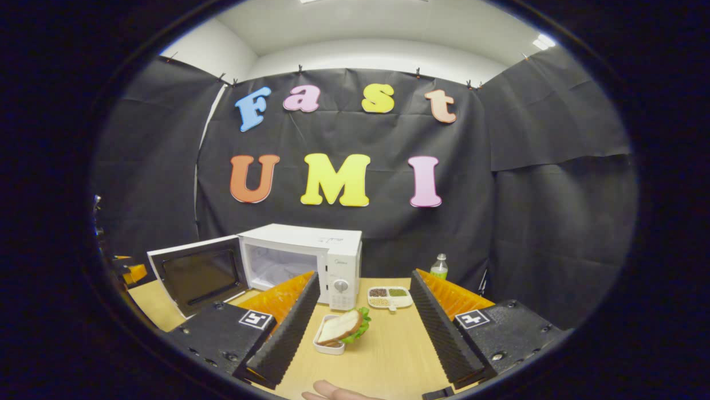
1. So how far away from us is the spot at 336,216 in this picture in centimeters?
95.7 centimeters
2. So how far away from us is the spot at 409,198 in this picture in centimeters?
92.7 centimeters
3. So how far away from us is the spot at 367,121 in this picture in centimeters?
96.8 centimeters
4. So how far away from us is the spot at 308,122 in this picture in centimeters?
97.3 centimeters
